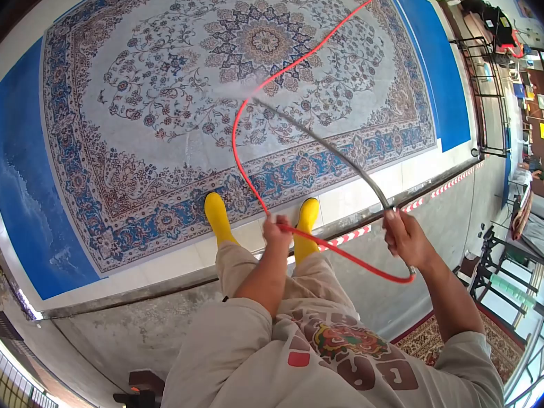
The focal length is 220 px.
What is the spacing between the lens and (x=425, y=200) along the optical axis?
5.258 ft

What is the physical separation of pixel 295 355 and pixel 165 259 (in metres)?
1.146

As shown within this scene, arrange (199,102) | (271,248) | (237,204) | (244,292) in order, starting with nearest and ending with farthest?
(244,292) < (271,248) < (199,102) < (237,204)

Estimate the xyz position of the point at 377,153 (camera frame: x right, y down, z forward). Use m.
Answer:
(0.746, -0.362, 1.351)

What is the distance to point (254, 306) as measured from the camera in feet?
1.129

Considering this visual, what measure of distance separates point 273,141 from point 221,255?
0.675 metres

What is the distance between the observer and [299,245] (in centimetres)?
108.5

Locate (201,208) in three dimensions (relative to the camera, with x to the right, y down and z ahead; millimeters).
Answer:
(-382, 21, 1112)

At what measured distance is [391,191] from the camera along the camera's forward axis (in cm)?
148.5

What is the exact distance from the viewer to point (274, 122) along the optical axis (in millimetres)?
1113

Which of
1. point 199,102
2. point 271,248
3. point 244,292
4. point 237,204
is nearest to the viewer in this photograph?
point 244,292

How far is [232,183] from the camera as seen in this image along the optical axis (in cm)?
112.7

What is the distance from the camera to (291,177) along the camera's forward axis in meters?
1.212

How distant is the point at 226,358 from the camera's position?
199 mm

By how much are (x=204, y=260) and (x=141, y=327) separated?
31.33 inches

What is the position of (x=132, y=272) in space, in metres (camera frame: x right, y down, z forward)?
(-0.880, 0.428, 1.098)

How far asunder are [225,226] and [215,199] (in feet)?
0.465

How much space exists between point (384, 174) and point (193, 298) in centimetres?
158.7

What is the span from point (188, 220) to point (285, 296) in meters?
0.747

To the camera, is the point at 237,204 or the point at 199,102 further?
the point at 237,204

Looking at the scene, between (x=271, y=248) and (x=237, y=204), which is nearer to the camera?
(x=271, y=248)

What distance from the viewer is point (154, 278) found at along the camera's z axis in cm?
112.4
